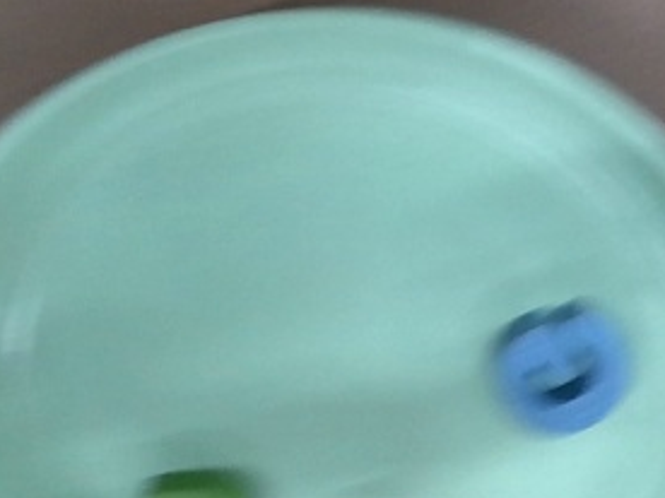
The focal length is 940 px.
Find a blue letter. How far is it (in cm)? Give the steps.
Pixel: (560, 369)
Edges: (497, 383), (625, 356)
Size in the image = sqrt((625 - 497)^2 + (383 - 356)^2) = 131 px
Actual size ≈ 3.1 cm
Depth = focal length * actual size / size in the image = 940 * 3.1 / 131 = 22.2 cm
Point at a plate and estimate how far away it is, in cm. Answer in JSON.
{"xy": [124, 246], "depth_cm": 21.2}
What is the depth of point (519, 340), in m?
0.220
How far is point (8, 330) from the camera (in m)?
0.214
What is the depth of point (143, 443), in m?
0.230
